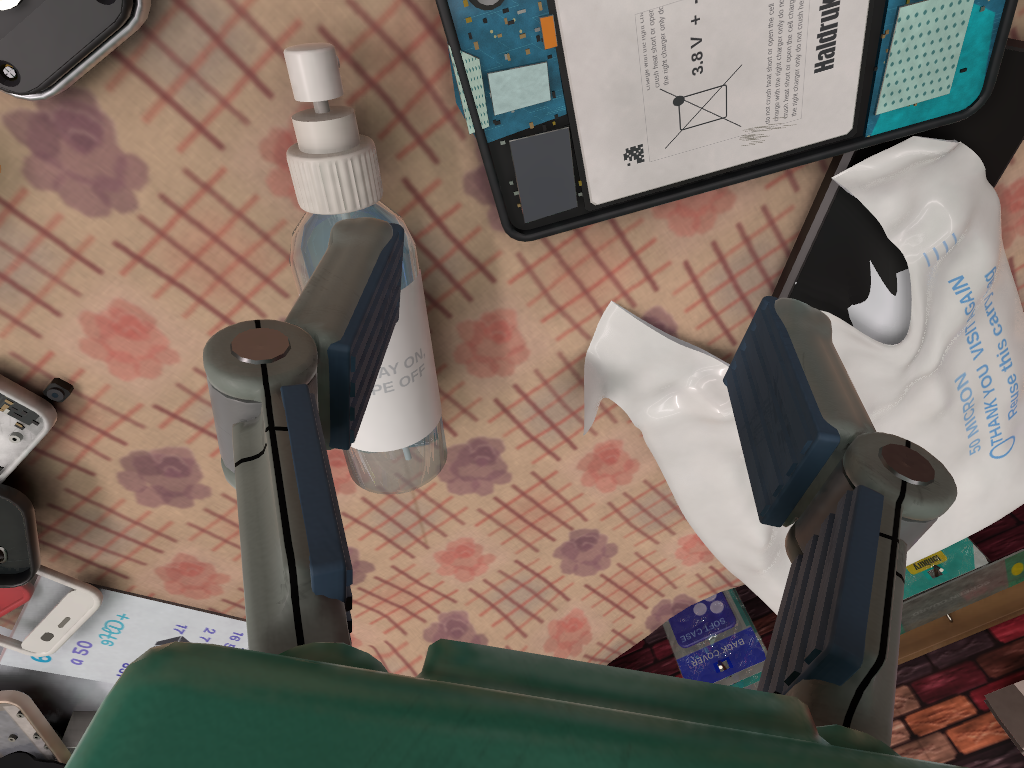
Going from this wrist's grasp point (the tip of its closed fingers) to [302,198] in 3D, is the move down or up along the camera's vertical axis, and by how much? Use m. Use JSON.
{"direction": "up", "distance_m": 0.043}

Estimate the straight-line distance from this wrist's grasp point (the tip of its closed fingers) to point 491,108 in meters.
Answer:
0.10

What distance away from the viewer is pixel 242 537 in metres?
0.07

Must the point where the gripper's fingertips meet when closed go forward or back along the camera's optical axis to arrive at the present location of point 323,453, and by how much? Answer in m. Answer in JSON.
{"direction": "back", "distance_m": 0.047}

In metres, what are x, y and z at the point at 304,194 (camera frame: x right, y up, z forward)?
(-0.059, 0.054, 0.181)

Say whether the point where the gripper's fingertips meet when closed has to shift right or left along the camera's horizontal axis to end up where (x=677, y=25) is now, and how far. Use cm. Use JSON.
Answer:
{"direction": "right", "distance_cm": 3.4}

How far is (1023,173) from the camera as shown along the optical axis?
0.25m

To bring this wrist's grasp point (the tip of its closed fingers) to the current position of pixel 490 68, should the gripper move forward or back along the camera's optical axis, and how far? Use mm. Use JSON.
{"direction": "forward", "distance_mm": 56}

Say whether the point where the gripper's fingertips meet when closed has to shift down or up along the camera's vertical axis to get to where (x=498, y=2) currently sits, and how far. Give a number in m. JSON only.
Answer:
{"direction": "up", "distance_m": 0.091}

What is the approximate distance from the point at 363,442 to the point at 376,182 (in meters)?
0.09

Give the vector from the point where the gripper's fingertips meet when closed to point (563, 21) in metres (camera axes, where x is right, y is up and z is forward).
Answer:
(0.002, 0.089, 0.048)

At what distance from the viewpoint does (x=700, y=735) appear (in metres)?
0.04

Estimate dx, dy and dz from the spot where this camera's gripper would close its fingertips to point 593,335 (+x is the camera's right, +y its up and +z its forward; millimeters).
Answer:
(21, 9, 133)

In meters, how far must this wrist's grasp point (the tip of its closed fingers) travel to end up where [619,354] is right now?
0.14

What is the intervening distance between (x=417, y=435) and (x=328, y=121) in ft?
0.35

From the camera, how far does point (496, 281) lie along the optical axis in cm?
23.8

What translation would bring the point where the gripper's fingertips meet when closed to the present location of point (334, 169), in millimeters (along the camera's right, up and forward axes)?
(-61, 48, 49)

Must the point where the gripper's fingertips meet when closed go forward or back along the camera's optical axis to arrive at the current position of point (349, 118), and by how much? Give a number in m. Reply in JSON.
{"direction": "forward", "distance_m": 0.049}

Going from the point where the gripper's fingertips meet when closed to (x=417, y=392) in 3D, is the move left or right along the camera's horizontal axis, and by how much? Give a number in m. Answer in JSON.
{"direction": "left", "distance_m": 0.045}
